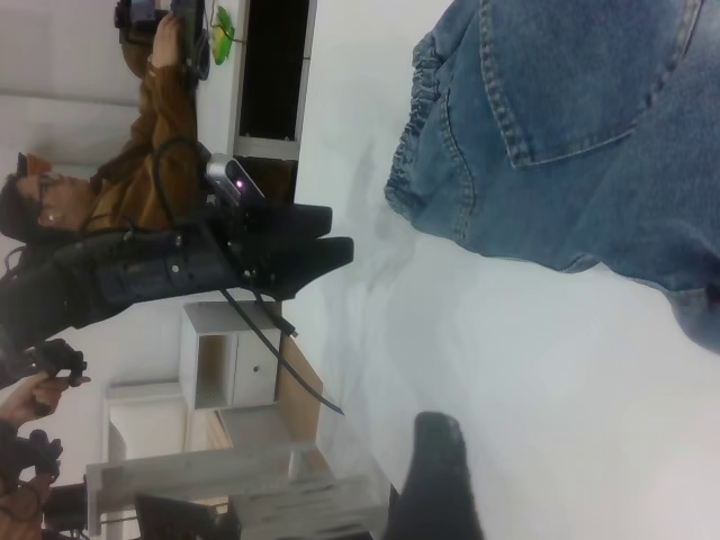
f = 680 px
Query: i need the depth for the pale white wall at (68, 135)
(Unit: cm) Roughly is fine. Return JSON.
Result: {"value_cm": 260}
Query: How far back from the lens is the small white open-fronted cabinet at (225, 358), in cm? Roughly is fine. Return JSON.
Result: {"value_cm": 268}
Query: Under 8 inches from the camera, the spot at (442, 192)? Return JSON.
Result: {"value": false}
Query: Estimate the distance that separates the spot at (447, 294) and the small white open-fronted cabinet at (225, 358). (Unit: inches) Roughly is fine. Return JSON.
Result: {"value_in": 89}
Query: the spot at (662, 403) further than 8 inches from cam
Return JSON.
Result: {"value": true}
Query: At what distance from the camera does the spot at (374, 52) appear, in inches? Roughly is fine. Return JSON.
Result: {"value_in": 25}
